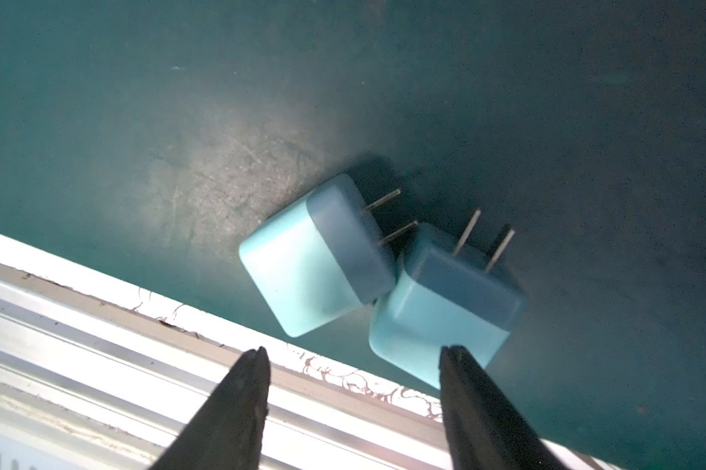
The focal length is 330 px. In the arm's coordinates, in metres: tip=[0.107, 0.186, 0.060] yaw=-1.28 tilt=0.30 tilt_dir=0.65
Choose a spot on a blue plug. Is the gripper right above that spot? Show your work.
Blue plug: at (442, 314)
Spot straight below the gripper: (367, 318)
Offset right in the picture ≈ 0.027 m
Offset up in the picture ≈ 0.007 m
Picture right, in the arm's axes = (cos(yaw), sin(yaw)) = (cos(-1.28), sin(-1.28)) = (0.287, -0.958)
Picture up, in the arm's axes = (-sin(yaw), cos(yaw)) = (0.958, 0.287)
Move = offset right × picture right + offset up × picture up = 0.027 × (0.287, -0.958) + 0.007 × (0.958, 0.287) = (0.014, -0.024) m
Target = tip + move = (0.107, 0.186) + (0.014, -0.024) = (0.121, 0.162) m
Distance to move = √(0.014² + (-0.024)²) = 0.028 m
Lined up (within 0.02 m)? 0.028 ≥ 0.02, so no
